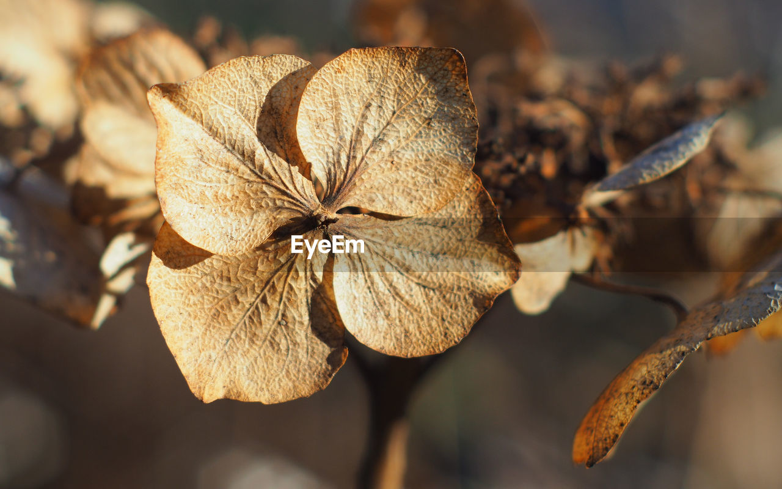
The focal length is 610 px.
Width across the overlapping petal at (245, 320), please. (in cm) -> 1.8 centimeters
Okay, and how long is the dried petal at (123, 120) in cm? -> 2.2 centimeters
The overlapping petal at (245, 320) is how far from the camera in cm? -> 5.1 centimeters
Please work out how wide the plant stem at (634, 291) is. (in cm) -> 0.1 centimeters
How wide is the tan colored petal at (230, 153), for grasping purposes in cm? -> 1.6 centimeters
